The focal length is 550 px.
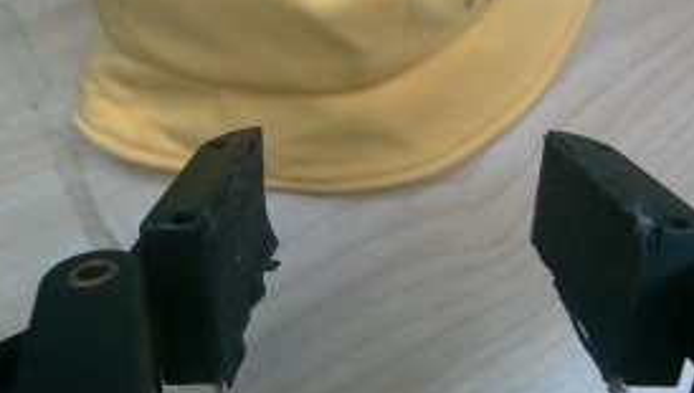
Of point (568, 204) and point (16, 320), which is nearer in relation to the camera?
point (568, 204)

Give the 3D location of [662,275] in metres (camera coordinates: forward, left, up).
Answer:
(0.073, -0.042, -0.010)

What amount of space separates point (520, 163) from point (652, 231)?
0.405 ft

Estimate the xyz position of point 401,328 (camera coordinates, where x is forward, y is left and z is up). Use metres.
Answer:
(0.176, -0.017, -0.041)

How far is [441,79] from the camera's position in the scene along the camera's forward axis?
17.5cm

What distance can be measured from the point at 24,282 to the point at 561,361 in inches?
6.91

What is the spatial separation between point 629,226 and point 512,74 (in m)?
0.12

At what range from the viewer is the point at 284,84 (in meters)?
0.16

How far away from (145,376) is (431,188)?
0.14 m

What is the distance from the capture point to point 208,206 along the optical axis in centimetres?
7.8

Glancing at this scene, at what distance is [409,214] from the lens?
0.19 meters

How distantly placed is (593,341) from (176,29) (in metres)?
0.12

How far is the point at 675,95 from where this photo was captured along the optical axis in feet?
0.65

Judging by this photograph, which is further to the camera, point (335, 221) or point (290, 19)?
point (335, 221)

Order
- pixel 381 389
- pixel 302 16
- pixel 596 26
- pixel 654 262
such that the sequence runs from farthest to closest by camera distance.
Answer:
pixel 596 26 → pixel 381 389 → pixel 302 16 → pixel 654 262

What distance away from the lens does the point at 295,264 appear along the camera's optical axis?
0.18 meters

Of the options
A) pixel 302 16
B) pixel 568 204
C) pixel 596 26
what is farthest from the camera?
pixel 596 26

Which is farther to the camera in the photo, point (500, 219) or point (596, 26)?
point (596, 26)

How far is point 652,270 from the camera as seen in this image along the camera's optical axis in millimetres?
73

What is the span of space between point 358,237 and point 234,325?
0.10 metres

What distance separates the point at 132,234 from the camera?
190 mm

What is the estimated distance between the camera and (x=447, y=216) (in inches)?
7.38

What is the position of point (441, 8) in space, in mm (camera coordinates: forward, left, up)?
(150, -26, 52)
